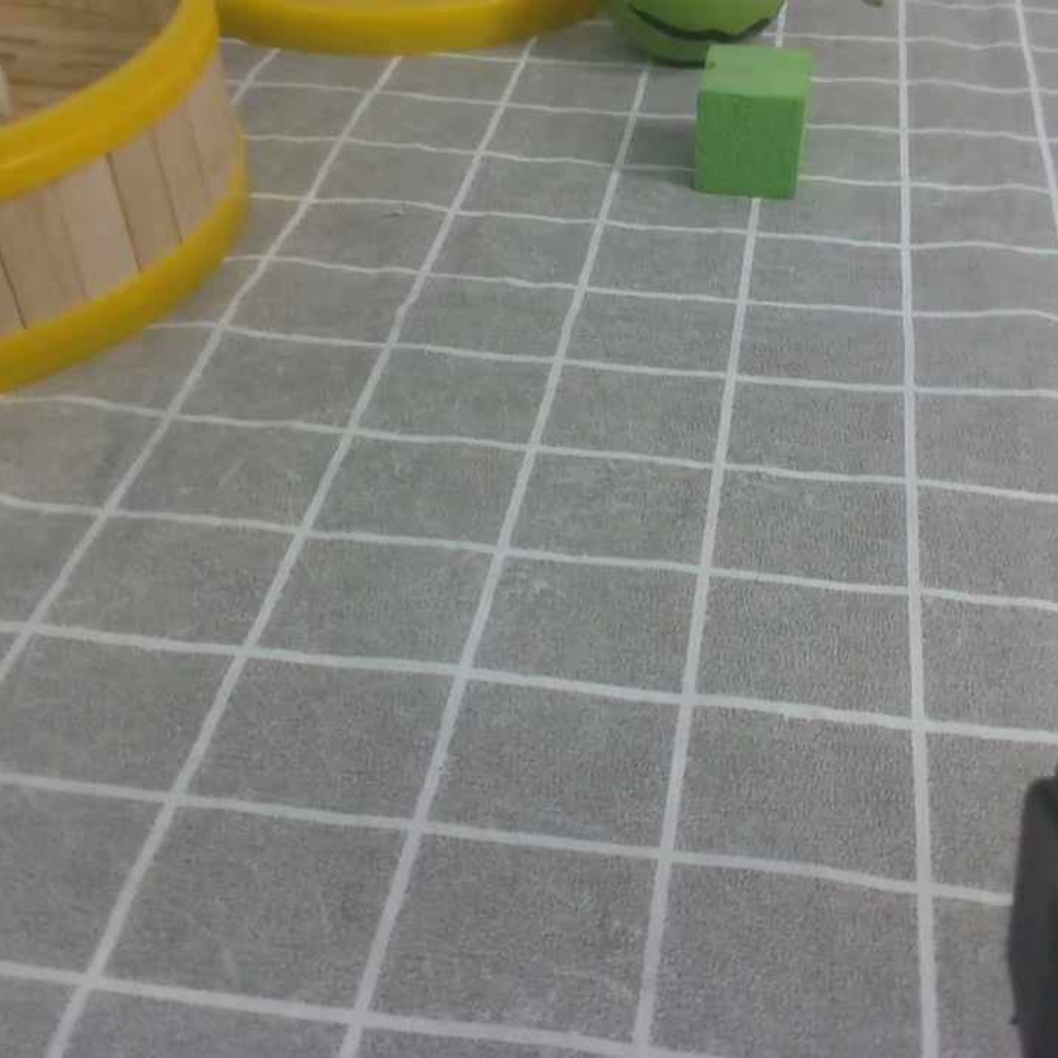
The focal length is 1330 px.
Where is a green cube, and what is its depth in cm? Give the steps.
Location: (751, 121)
Edge pixels: (697, 114), (804, 127)
Span in pixels = sqrt((804 - 697)**2 + (127 - 114)**2) = 108 px
Physical span ~ 3.4 cm
Depth = focal length * physical span / span in pixels = 1330 * 3.4 / 108 = 41.9 cm
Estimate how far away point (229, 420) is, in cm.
35.3
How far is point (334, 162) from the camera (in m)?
0.459
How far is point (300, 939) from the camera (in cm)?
24.1
